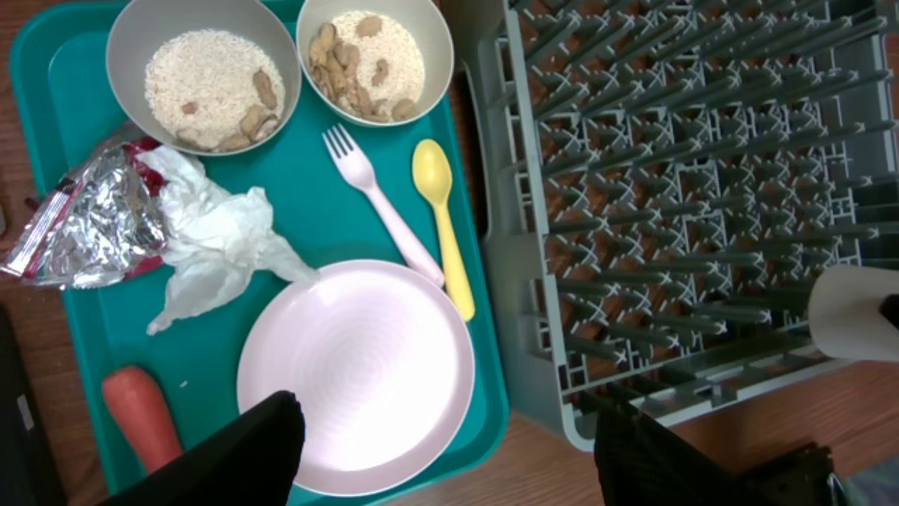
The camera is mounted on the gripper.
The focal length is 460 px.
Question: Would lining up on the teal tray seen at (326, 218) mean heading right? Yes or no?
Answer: no

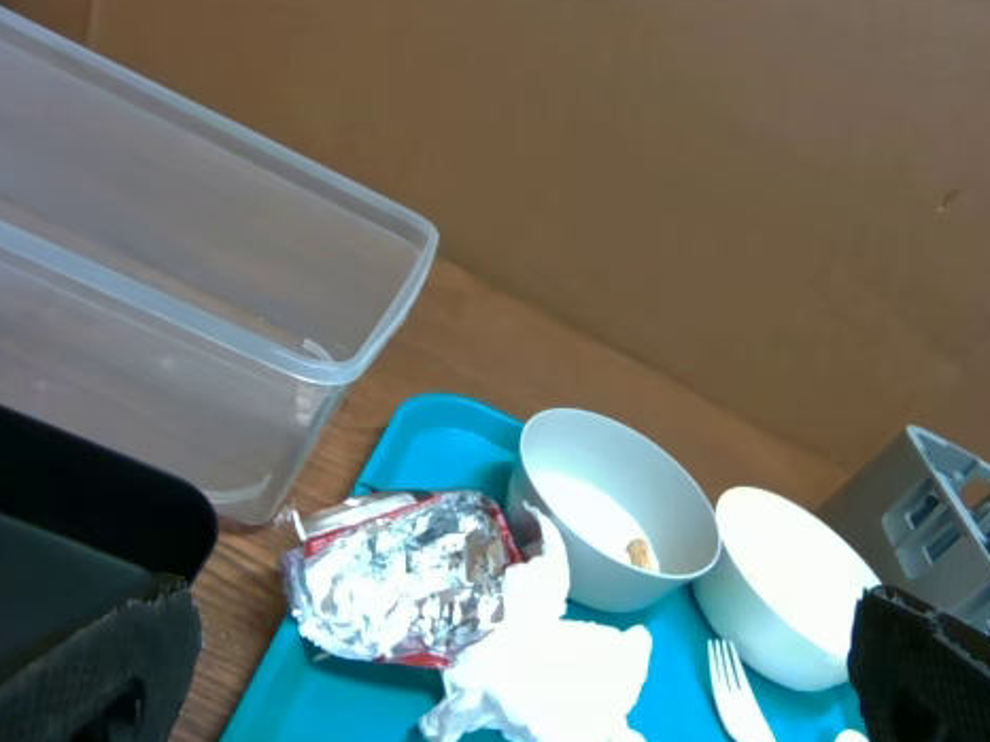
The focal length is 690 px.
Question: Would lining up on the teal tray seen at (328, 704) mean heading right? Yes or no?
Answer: no

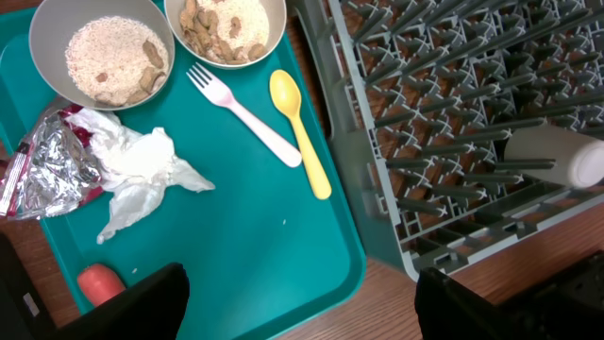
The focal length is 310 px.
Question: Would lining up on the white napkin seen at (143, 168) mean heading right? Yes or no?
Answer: no

